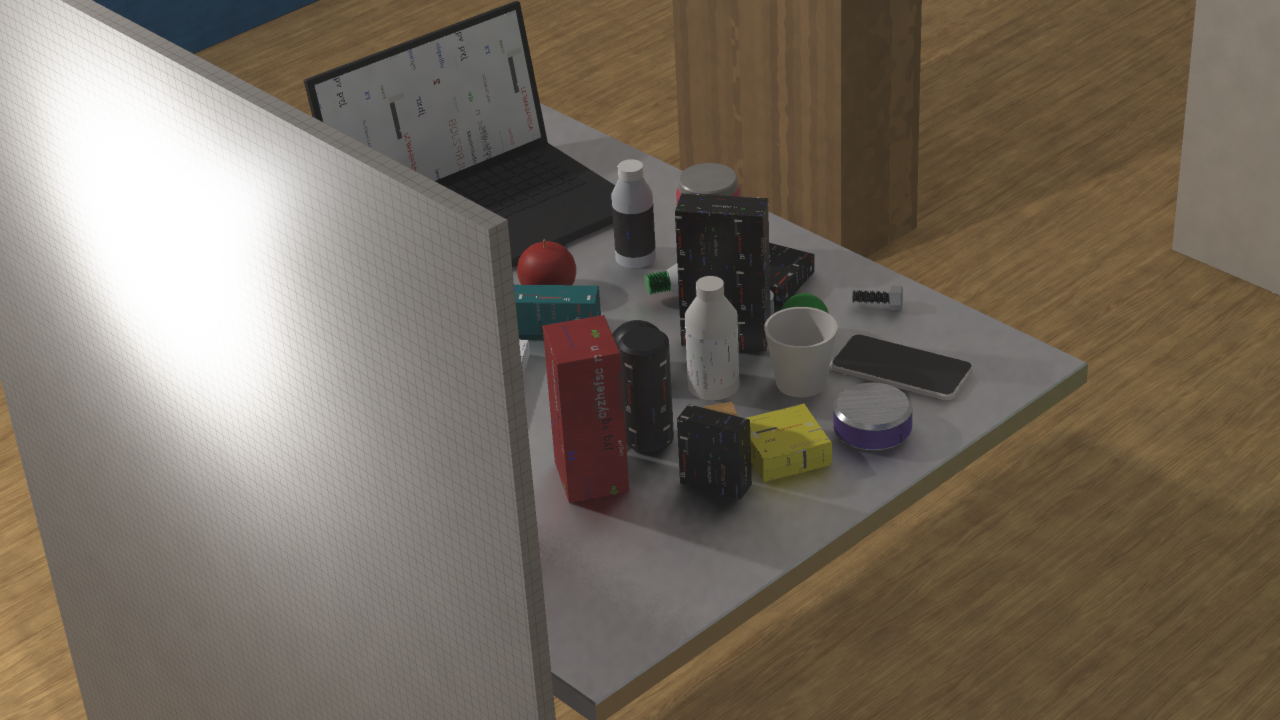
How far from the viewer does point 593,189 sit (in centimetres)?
292.4

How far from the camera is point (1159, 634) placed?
3.320 m

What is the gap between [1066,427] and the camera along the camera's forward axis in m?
3.735

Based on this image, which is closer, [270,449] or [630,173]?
[270,449]

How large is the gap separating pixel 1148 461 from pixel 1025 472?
0.197 m

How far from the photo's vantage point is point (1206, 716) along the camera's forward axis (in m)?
3.179

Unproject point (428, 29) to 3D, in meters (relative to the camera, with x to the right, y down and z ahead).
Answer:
(-0.462, -0.722, 5.028)

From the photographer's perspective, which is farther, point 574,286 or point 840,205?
point 840,205

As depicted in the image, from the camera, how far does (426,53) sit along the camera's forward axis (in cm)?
288.8

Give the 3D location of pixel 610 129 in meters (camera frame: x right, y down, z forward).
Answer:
(-0.059, -0.463, 4.621)

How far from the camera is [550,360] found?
7.752ft

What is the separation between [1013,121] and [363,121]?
6.658 feet

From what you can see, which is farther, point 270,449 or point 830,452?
point 830,452

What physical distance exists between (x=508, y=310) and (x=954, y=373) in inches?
33.35

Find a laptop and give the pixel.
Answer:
(469, 125)

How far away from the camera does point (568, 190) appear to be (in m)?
2.925

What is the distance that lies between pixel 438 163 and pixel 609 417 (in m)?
0.688

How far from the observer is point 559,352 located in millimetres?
2335
